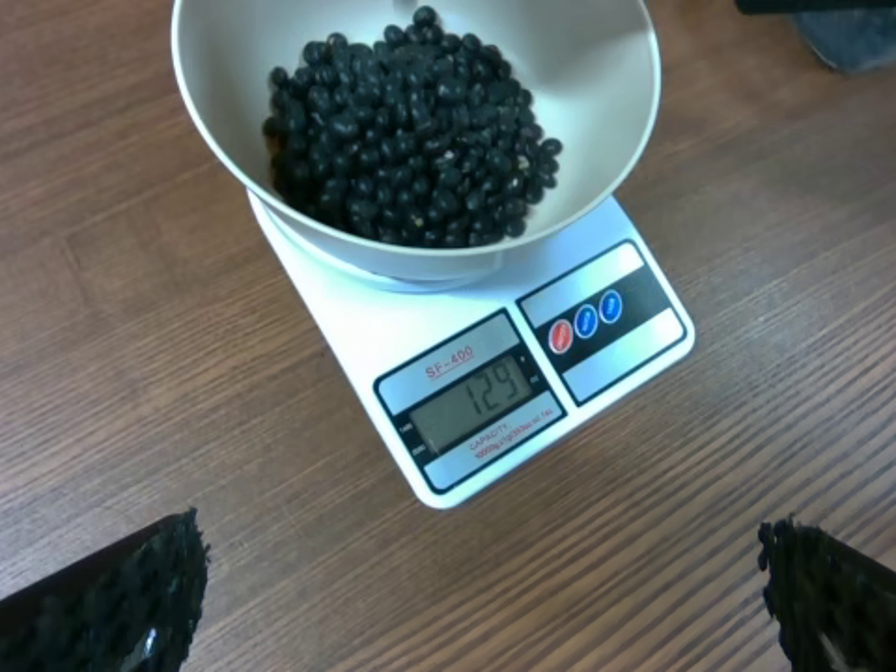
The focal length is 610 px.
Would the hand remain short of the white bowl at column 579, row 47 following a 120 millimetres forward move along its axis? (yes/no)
Yes.
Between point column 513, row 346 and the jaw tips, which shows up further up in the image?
Point column 513, row 346.
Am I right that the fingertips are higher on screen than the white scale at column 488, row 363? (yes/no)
No.
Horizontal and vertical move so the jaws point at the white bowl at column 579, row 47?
Right 34 millimetres, up 70 millimetres.
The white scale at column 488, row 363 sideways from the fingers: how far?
Left 5 millimetres.
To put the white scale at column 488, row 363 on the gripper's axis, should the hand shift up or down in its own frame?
Down.
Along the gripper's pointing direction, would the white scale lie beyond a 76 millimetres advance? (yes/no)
Yes.
